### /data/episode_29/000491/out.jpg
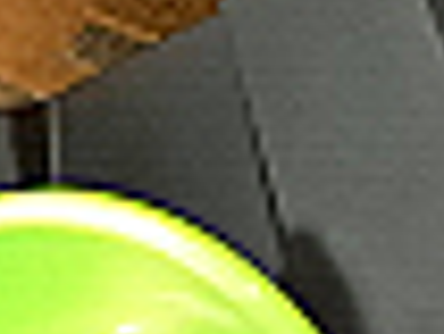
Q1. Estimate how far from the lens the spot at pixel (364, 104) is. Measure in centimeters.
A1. 45.4 cm

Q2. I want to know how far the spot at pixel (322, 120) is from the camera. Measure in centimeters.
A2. 46.5 cm

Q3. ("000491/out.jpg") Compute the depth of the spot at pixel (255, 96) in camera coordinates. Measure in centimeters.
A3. 49.2 cm

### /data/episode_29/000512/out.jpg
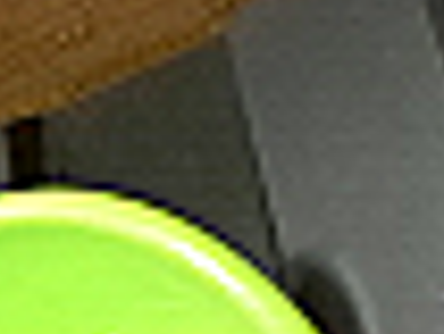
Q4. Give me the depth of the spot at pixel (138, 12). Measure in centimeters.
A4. 80.4 cm

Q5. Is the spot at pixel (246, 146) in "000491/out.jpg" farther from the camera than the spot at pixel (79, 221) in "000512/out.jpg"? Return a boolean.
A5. true

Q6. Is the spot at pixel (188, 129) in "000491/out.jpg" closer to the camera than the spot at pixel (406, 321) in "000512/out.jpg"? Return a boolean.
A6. false

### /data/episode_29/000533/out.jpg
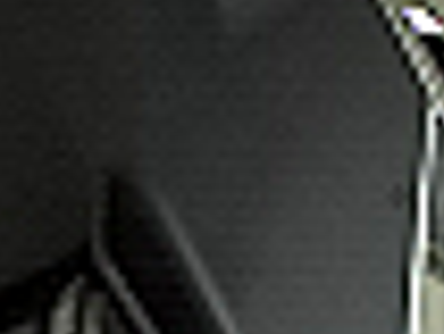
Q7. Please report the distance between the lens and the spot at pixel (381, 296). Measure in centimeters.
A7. 45.9 cm

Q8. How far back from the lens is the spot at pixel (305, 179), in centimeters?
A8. 46.9 cm

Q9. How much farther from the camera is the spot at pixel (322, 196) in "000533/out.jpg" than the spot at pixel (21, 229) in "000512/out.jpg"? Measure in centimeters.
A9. 32.9 cm

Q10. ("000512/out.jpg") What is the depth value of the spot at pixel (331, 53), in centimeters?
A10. 47.3 cm

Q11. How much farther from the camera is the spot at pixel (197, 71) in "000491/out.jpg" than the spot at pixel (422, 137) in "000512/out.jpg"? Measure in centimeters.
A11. 11.4 cm

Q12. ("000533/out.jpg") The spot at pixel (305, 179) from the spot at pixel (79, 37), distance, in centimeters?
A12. 18.1 cm

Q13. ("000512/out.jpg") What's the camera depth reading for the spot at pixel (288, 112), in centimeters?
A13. 47.4 cm

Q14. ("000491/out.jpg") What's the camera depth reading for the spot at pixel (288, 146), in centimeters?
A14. 47.2 cm

